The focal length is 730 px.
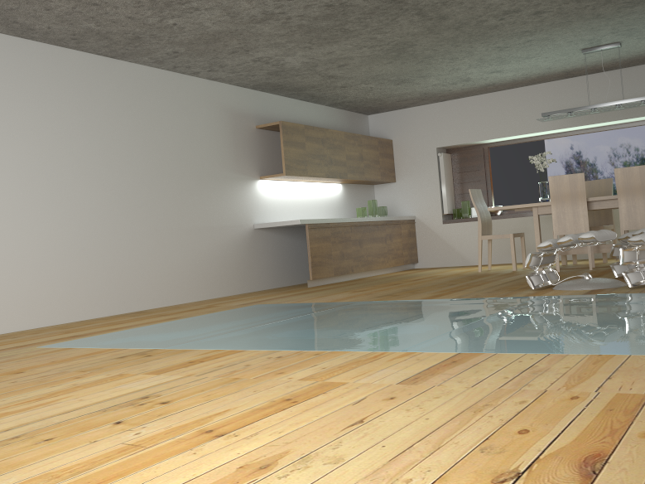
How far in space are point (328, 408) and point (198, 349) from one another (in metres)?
1.77

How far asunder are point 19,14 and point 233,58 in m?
2.36

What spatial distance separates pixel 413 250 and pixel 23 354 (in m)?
7.53

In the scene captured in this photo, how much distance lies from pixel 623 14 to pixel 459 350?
520cm

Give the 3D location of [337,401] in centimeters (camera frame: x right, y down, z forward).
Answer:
(5, 52, 241)

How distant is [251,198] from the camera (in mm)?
8755

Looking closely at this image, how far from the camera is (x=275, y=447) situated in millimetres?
1916

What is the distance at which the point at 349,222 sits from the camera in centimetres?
949

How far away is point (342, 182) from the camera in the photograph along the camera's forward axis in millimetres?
10579

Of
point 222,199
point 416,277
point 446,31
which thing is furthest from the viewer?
point 416,277

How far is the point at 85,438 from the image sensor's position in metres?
2.15

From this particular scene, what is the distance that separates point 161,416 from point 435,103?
30.5ft

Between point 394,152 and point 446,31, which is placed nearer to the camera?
point 446,31

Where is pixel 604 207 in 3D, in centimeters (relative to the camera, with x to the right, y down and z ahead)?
(298, -37, 790)

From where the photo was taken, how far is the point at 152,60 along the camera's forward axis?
7196mm

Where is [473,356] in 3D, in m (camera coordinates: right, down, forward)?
(0.62, 0.47, 3.06)

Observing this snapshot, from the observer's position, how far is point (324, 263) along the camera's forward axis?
8.86 metres

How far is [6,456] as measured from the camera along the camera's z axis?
2.02 m

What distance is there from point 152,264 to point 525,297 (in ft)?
12.0

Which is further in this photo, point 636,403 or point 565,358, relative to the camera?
point 565,358

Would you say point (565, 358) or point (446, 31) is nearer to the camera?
point (565, 358)

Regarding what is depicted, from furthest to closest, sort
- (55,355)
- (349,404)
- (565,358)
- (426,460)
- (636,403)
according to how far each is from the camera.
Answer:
1. (55,355)
2. (565,358)
3. (349,404)
4. (636,403)
5. (426,460)

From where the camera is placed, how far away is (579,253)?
8.53 metres
